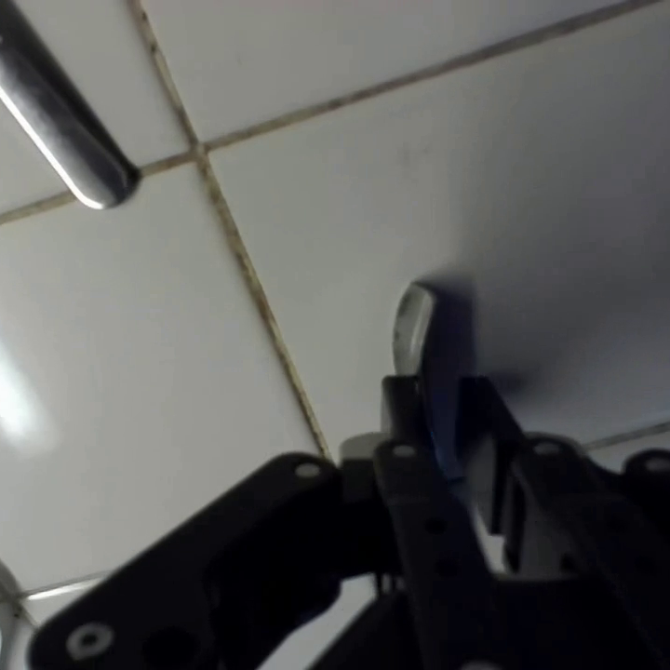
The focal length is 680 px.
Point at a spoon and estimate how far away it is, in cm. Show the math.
Position in the image: (66, 121)
Edge pixels: (10, 111), (63, 70)
Size in the image = sqrt((63 - 10)**2 + (111 - 70)**2) = 67 px
Real size ~ 1.4 cm
Distance = focal length * real size / size in the image = 680 * 1.4 / 67 = 14.2 cm
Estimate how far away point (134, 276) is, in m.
0.159
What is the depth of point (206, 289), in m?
0.161
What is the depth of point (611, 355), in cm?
17.5
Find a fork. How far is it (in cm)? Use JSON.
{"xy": [412, 325], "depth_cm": 16.4}
